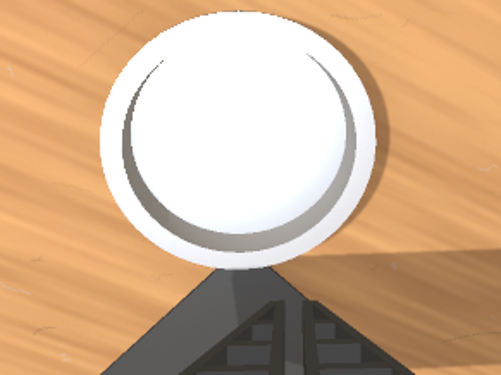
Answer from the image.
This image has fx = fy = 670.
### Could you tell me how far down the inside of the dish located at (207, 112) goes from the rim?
0.8 cm.

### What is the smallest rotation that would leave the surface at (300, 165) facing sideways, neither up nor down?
90 deg.

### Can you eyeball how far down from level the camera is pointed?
66 deg.

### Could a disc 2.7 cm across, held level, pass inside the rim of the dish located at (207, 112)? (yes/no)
Yes.

